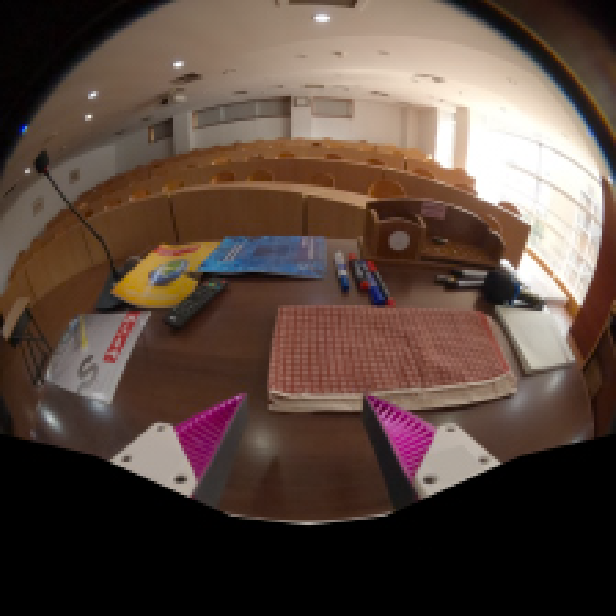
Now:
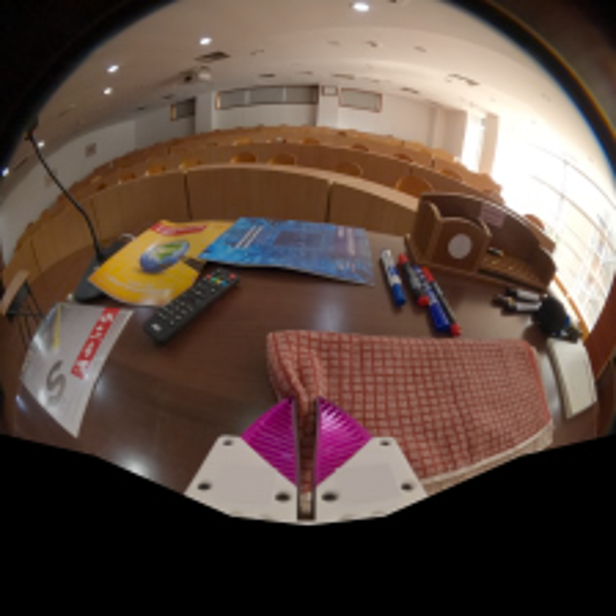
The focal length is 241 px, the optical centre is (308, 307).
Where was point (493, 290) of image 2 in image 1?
[438, 272]
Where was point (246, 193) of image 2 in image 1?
[228, 212]
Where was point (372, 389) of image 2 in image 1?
[319, 341]
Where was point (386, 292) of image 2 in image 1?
[336, 282]
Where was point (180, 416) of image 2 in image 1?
[193, 371]
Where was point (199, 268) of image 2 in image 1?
[198, 278]
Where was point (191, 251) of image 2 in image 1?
[190, 266]
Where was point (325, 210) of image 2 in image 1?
[302, 220]
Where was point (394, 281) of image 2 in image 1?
[342, 274]
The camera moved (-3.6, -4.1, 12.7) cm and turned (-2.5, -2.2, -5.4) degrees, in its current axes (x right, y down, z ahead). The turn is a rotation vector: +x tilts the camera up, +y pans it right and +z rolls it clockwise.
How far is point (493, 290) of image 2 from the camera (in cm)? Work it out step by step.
Match in image 1: (438, 272)
Lens distortion: too large to triangulate
Depth ≈ 37.1 cm
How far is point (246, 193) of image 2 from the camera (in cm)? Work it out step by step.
Match in image 1: (228, 212)
Lens distortion: too large to triangulate
Depth ≈ 201.4 cm
